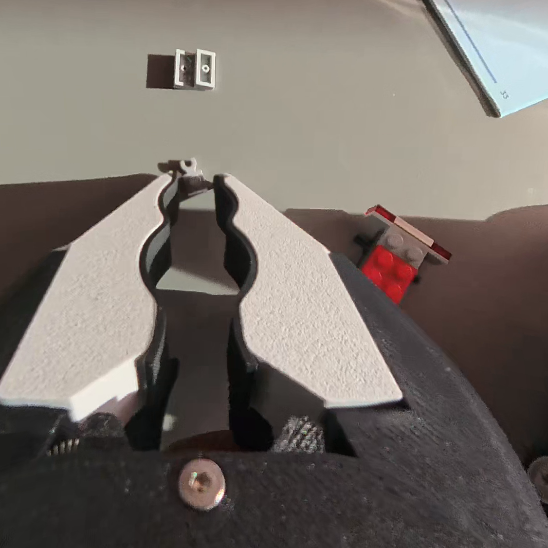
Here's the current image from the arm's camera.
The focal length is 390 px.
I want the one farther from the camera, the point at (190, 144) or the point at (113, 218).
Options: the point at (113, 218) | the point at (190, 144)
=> the point at (190, 144)
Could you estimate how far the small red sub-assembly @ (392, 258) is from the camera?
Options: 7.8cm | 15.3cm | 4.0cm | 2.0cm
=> 15.3cm
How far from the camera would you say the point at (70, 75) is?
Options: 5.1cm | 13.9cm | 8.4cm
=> 13.9cm
